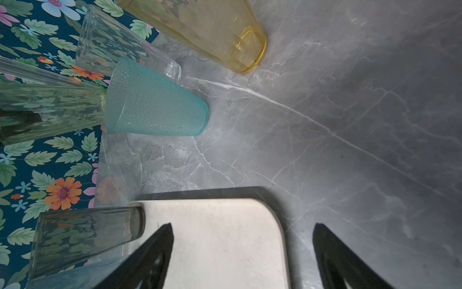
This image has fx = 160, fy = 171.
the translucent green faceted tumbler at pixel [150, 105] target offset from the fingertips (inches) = left: 3.9, up: 1.5, forward: 4.5
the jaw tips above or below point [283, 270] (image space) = above
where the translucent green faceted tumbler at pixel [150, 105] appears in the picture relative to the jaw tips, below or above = above
